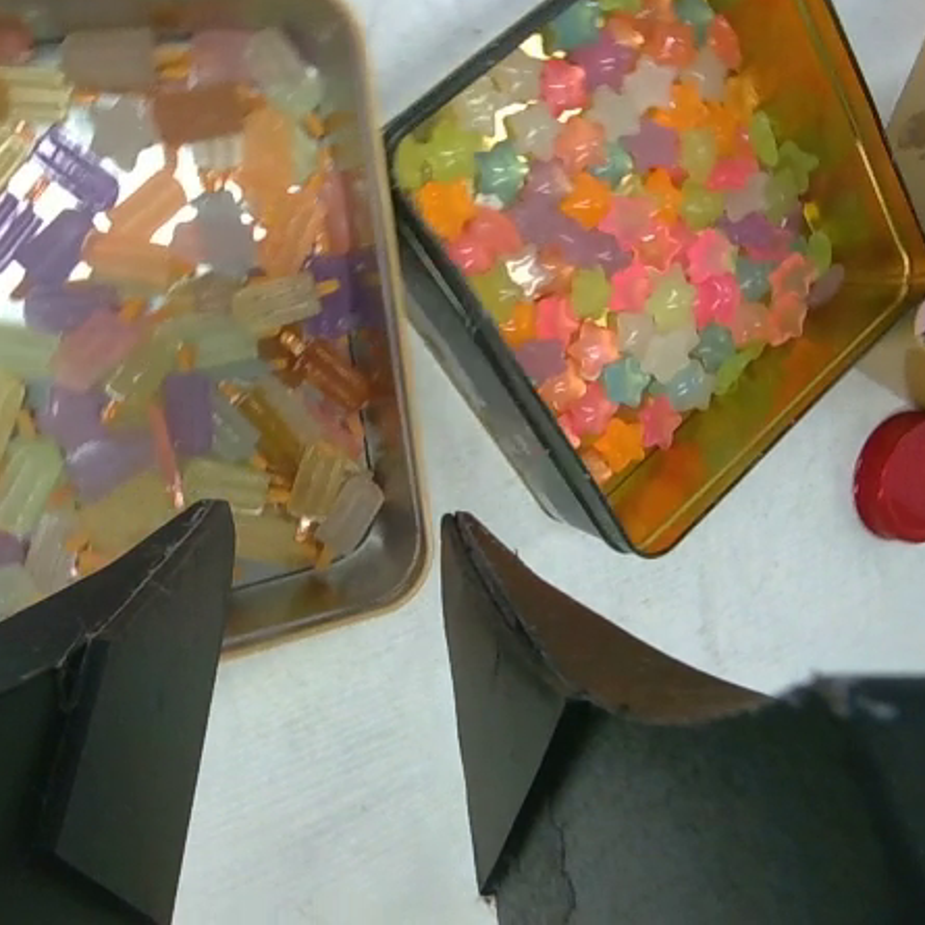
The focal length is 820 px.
side-to-side offset of the red round lid from fingertips
1. left by 26.5 centimetres
2. right by 26.5 centimetres
2. right by 26.5 centimetres
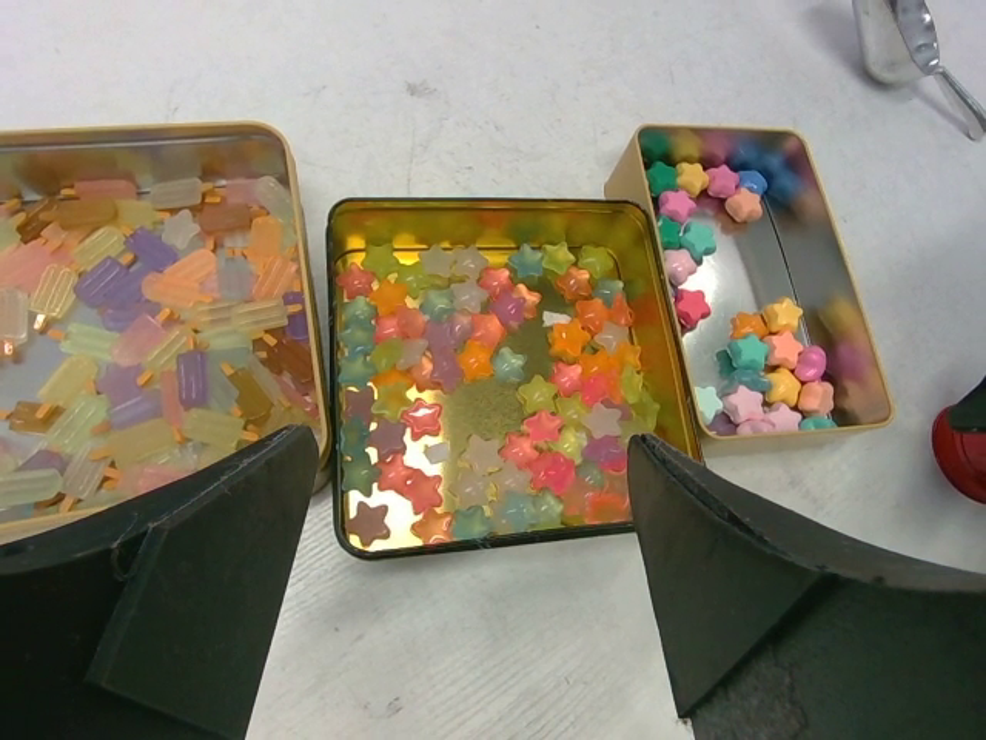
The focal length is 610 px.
side-to-side offset of the small gold tin @ 789,253 from fingertips
1. left by 19.6 centimetres
2. right by 19.6 centimetres
2. right by 19.6 centimetres
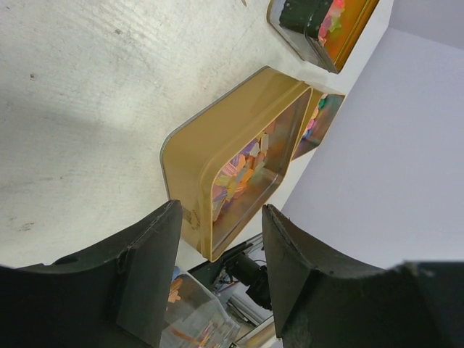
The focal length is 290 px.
side-to-side offset of the gold tin @ 197,150 from fingertips
1. left by 2.4 centimetres
2. right by 2.4 centimetres
1. left by 2.4 centimetres
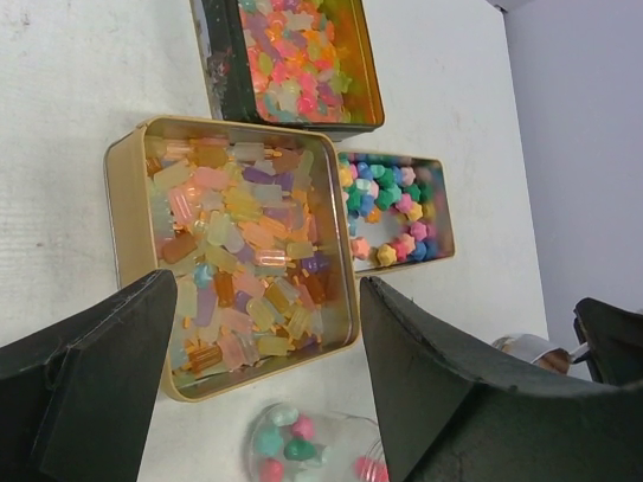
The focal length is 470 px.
side-to-side offset of the jar @ 314,458 from fingertips
1. left by 3.1 centimetres
2. right by 3.1 centimetres
2. right by 3.1 centimetres
